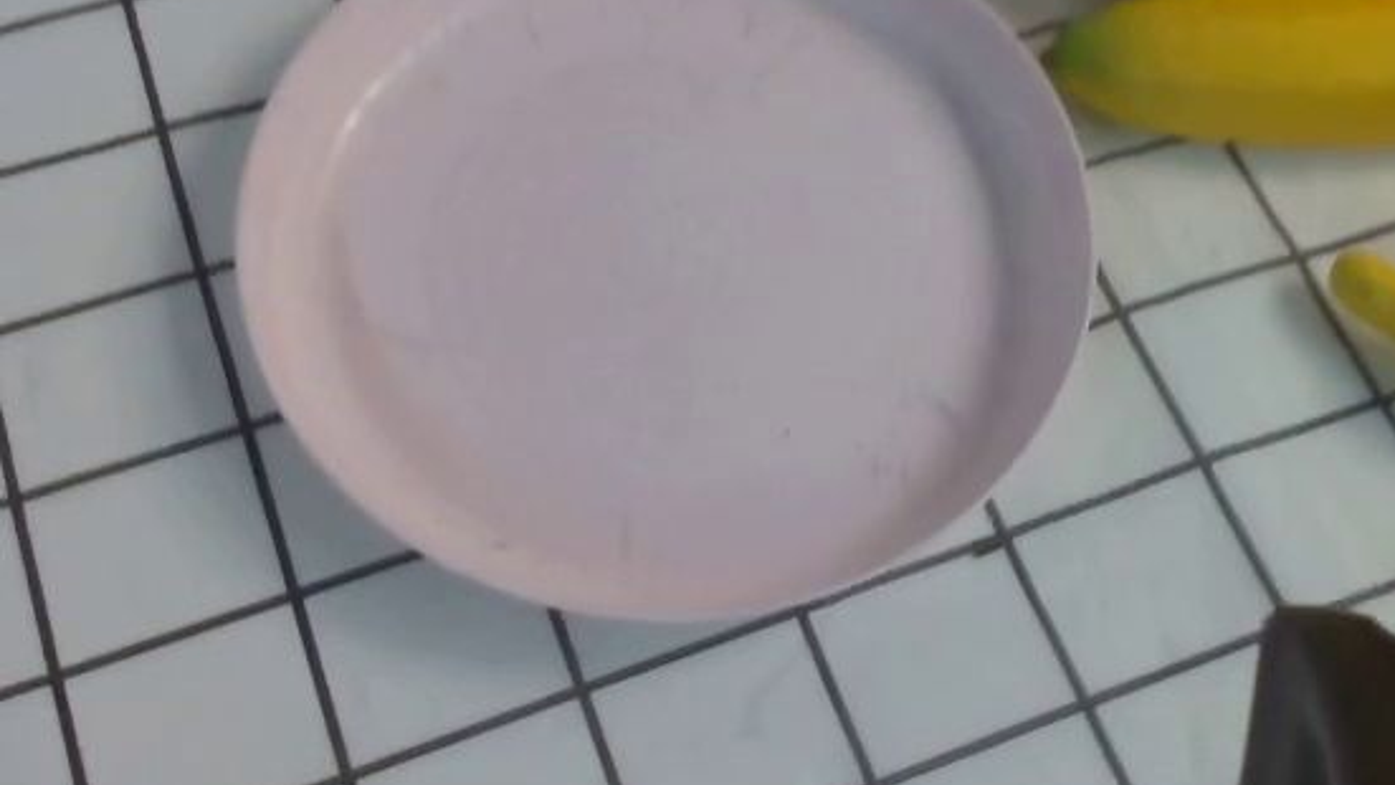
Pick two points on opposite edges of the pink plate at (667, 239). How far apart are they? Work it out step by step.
Real span ≈ 18.8 cm
Opposite edges: (245, 195), (1086, 307)
Span in the image = √((1086 − 245)² + (307 − 195)²) = 848 px
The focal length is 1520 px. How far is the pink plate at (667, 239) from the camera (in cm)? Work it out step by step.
Depth = focal length × real span / span in the image = 1520 × 18.8 / 848 = 33.7 cm
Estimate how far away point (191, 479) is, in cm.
33.4
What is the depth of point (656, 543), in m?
0.328
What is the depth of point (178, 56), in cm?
37.9
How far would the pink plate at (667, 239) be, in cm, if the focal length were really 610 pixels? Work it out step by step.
Depth = focal length × real span / span in the image = 610 × 18.8 / 848 = 13.5 cm
